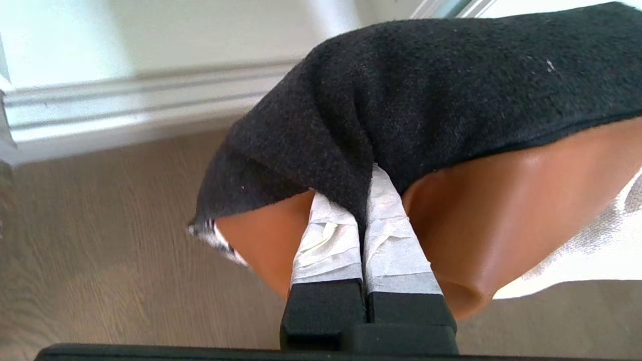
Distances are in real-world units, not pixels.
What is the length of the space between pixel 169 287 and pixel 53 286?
0.175 metres

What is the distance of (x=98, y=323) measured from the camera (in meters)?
0.536

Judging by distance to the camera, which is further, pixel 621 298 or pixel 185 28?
pixel 621 298

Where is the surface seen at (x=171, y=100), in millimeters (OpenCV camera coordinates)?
(-272, -153, 587)

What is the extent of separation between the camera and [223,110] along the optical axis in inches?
24.61

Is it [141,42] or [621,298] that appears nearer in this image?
[141,42]

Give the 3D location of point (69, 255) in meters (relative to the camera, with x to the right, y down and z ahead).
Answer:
(-0.421, 0.117, 0.539)

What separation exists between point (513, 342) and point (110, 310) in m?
0.898

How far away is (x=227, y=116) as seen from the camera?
0.641 metres

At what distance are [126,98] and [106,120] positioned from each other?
2.01 inches

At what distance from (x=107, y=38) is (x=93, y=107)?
0.434 ft

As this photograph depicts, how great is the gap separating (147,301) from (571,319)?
1.060 m

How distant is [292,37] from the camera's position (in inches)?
28.05

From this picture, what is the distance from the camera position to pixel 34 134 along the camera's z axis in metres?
0.496

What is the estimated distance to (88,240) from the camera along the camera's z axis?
1.811 ft

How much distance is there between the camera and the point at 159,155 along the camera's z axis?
617 millimetres

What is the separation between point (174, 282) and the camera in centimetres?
58.4

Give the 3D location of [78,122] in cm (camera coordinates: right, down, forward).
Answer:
(-39.4, -10.3, 52.4)

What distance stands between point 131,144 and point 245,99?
9.00 inches

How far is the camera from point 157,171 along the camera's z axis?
2.002 feet
